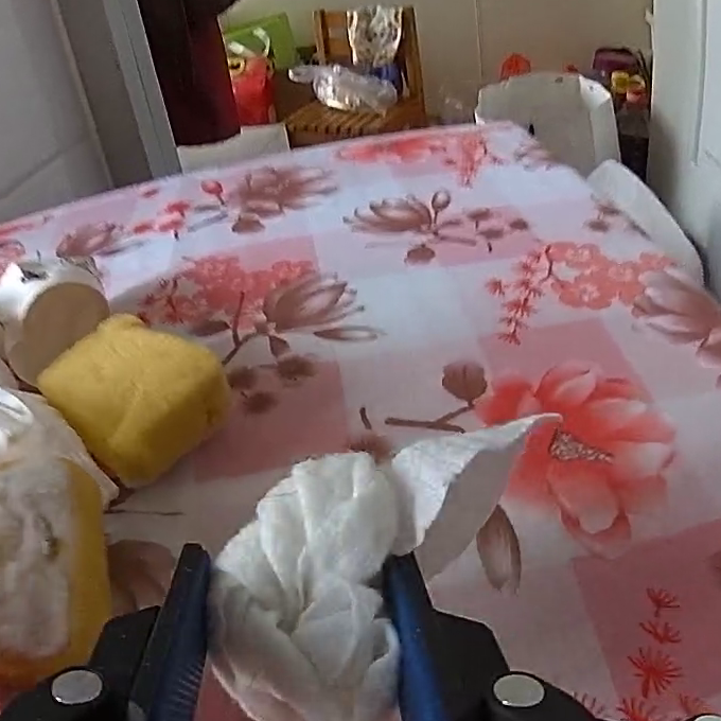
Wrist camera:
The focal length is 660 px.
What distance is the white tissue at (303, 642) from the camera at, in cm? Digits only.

10.1

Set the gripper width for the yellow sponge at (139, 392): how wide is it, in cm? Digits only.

5.2

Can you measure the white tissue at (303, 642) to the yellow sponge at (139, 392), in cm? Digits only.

13.7

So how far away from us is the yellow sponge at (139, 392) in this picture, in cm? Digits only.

21.9

